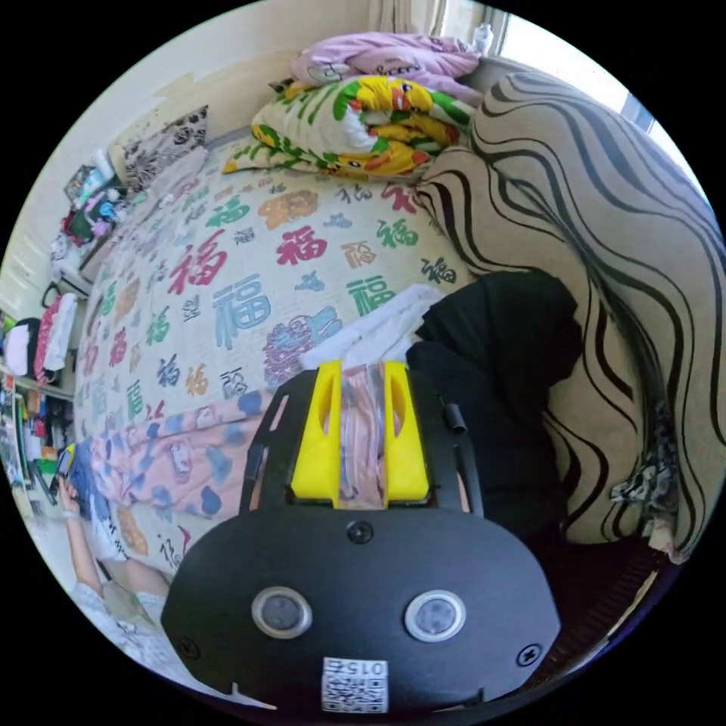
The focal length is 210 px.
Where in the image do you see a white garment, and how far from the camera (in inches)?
(x=378, y=325), 12 in

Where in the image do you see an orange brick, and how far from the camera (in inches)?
Not in the image

